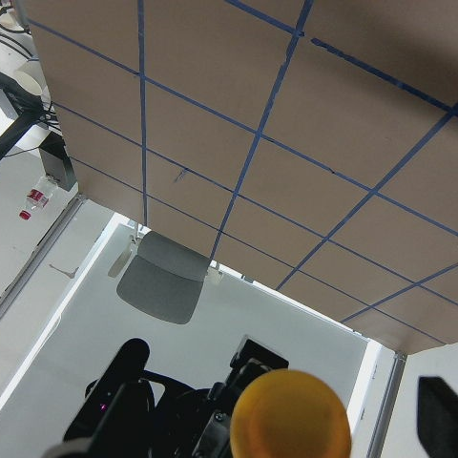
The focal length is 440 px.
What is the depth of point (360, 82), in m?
0.631
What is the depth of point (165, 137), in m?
0.965
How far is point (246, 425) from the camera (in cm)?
18.5
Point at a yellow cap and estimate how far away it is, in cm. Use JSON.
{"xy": [288, 415], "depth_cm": 18.3}
